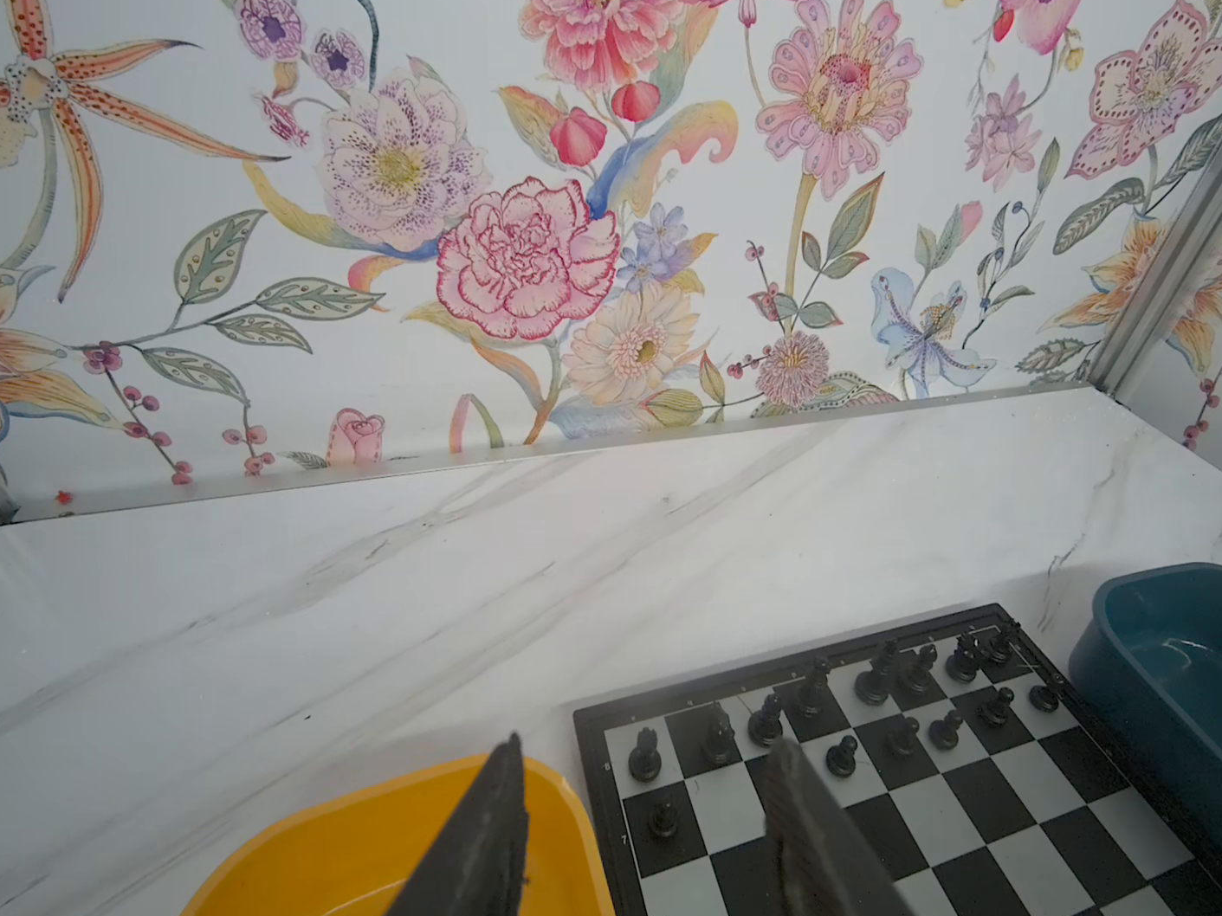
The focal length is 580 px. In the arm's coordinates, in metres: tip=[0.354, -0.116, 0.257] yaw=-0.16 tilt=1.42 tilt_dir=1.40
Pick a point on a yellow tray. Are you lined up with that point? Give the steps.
Yellow tray: at (327, 874)
Spot straight below the gripper: below the image
Gap right in the image: about -0.126 m
Gap up in the image: about 0.064 m
Image right, in the arm's axes = (cos(yaw), sin(yaw)) = (cos(-0.16), sin(-0.16)) = (0.987, -0.159)
Image up, in the arm's axes = (-sin(yaw), cos(yaw)) = (0.159, 0.987)
Move = gap right * image right + gap up * image up = -0.126 * (0.987, -0.159) + 0.064 * (0.159, 0.987) = (-0.114, 0.083) m
Goal = tip + move = (0.354, -0.116) + (-0.114, 0.083) = (0.240, -0.033) m
Length of the move = sqrt((-0.114)^2 + 0.083^2) = 0.141 m
Lined up (within 0.02 m)? 0.141 >= 0.02, so no
